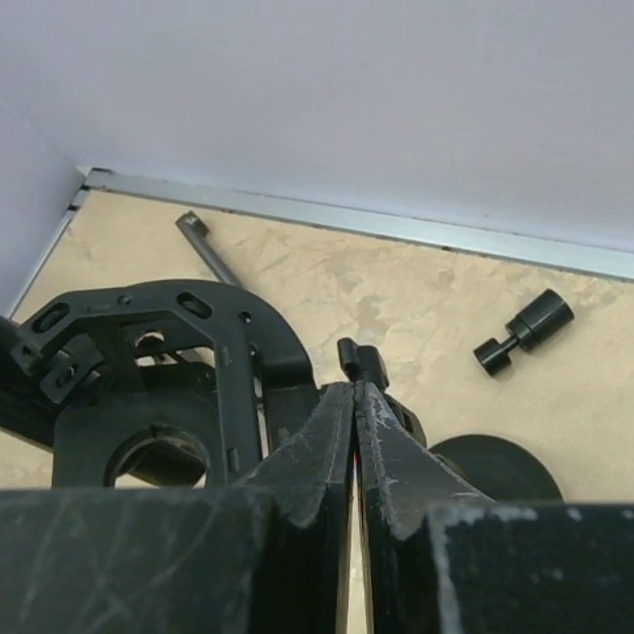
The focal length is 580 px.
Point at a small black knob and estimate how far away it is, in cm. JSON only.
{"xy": [543, 317], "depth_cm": 39.3}
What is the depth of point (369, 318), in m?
0.465
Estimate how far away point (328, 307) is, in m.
0.483
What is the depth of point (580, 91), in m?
0.313
